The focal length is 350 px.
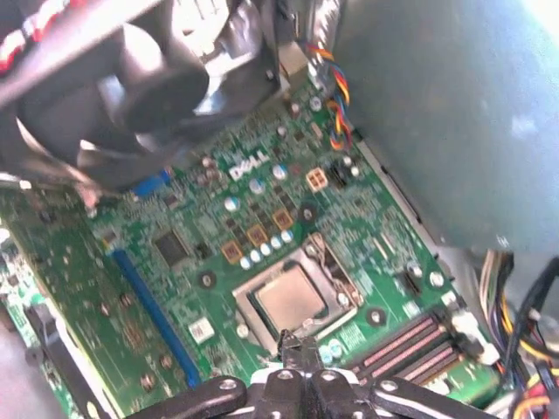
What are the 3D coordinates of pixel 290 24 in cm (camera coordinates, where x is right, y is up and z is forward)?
(0.4, 7.0, 12.7)

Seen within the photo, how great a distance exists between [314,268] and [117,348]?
113 millimetres

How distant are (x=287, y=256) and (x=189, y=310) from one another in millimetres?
71

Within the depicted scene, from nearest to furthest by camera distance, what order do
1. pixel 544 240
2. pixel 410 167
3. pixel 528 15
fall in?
pixel 528 15, pixel 544 240, pixel 410 167

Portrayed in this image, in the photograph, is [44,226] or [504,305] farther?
[504,305]

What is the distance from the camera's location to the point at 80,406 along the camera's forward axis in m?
0.144

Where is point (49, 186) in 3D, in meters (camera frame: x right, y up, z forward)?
(-0.128, 0.015, 0.190)

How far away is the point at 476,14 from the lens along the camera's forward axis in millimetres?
91

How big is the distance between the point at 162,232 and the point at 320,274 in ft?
0.339

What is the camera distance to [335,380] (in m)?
0.104

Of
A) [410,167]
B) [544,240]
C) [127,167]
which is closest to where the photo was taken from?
[544,240]

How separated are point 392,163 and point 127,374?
0.592ft

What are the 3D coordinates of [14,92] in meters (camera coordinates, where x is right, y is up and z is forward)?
(-0.064, 0.029, 0.082)

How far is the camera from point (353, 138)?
0.753 ft

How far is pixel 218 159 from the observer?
0.728ft

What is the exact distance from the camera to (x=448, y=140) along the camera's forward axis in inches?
5.44

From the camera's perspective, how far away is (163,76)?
10.9 centimetres

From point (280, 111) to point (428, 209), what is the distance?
0.351 feet

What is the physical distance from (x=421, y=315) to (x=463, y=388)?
0.043m

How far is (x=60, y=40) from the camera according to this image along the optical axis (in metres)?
0.078

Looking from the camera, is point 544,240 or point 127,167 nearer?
point 544,240

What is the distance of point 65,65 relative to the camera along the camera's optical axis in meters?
0.084

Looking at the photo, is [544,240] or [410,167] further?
[410,167]
